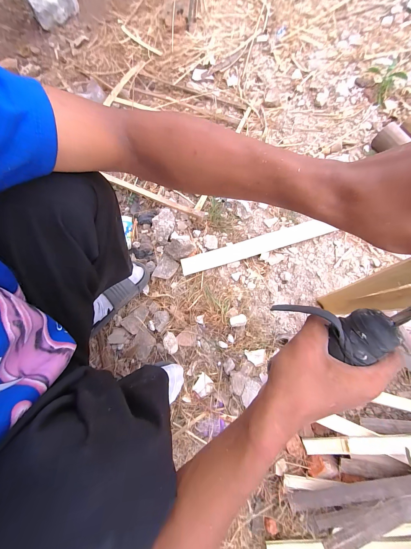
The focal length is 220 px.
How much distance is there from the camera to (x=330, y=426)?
1.564ft

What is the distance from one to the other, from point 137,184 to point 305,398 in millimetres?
728

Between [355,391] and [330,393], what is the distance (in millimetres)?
19

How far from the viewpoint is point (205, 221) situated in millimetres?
647

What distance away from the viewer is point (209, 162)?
0.201 meters

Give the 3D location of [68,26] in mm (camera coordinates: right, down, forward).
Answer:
(-636, -1152, 1035)

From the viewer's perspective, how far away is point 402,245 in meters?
0.140

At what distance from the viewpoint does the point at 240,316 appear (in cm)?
55.8

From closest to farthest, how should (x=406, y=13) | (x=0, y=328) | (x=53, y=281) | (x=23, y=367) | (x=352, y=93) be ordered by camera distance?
(x=0, y=328)
(x=23, y=367)
(x=53, y=281)
(x=352, y=93)
(x=406, y=13)

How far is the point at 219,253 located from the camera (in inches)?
24.38

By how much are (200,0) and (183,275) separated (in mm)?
1272

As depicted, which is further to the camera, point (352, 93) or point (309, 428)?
point (352, 93)

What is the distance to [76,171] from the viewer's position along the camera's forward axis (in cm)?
22.0

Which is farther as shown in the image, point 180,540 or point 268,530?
point 268,530

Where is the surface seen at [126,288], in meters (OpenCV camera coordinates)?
(-0.208, 0.038, 0.584)

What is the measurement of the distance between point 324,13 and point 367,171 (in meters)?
1.384

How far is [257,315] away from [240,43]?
1.081 m

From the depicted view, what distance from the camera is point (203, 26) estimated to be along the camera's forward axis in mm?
915

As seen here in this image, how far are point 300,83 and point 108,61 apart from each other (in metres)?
0.816

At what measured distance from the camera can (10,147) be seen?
0.170 metres

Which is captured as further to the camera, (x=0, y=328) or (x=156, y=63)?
(x=156, y=63)

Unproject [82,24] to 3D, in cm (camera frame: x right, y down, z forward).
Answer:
(-58.6, -118.9, 106.0)

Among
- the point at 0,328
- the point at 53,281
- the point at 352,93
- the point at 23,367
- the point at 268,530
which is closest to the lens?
the point at 0,328
